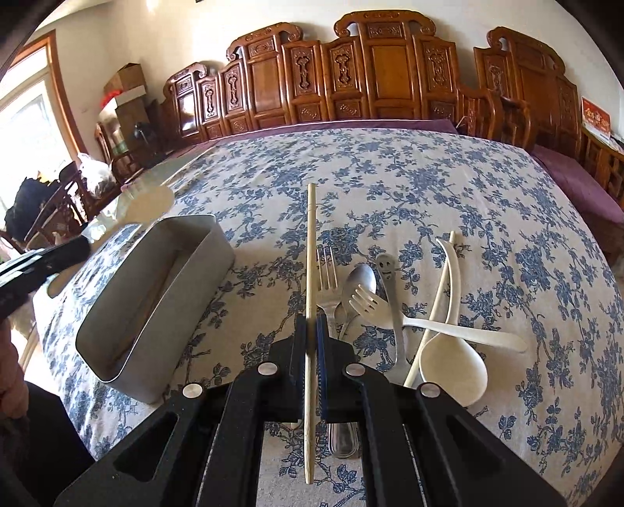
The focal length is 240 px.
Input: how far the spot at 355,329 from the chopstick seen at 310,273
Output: 7.0 cm
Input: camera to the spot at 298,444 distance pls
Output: 12.9 cm
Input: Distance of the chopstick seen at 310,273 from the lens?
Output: 14.7 cm
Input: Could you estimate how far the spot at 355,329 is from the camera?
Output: 18.5 cm
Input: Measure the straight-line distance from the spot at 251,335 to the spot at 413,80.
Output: 127.4 cm
